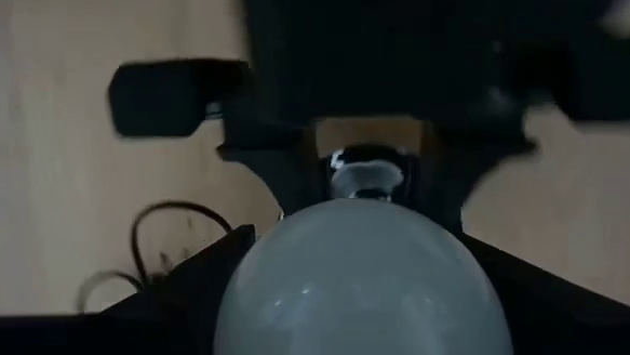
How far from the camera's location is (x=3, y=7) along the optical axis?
22.6 centimetres

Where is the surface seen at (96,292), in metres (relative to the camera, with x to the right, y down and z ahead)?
(-0.146, 0.077, 0.230)

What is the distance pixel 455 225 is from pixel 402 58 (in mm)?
92

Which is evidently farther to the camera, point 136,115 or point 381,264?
point 136,115

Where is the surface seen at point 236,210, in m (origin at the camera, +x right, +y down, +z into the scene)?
(-0.048, 0.020, 0.212)

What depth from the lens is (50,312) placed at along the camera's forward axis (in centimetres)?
23.6

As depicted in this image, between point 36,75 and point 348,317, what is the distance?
266 millimetres

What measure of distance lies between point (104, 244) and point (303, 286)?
0.699 feet

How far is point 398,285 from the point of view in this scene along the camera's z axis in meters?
0.06

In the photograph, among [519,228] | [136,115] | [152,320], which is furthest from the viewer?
[519,228]

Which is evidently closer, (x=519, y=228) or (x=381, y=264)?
(x=381, y=264)

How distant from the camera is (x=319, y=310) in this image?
6.3 centimetres

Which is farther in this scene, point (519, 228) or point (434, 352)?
point (519, 228)

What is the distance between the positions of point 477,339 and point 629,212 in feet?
0.56

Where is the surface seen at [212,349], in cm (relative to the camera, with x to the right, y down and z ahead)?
(-2.1, 3.4, 6.9)

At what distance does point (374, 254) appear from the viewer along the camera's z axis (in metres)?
0.07

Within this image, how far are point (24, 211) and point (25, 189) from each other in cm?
1.5

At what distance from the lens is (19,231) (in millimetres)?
236

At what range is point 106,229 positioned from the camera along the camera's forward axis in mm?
226

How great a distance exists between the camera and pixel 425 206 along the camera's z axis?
13.6 cm

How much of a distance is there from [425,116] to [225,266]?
0.175 ft

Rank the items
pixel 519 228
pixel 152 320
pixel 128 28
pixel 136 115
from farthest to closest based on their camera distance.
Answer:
pixel 128 28 → pixel 519 228 → pixel 136 115 → pixel 152 320

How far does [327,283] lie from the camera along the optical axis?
0.06 m
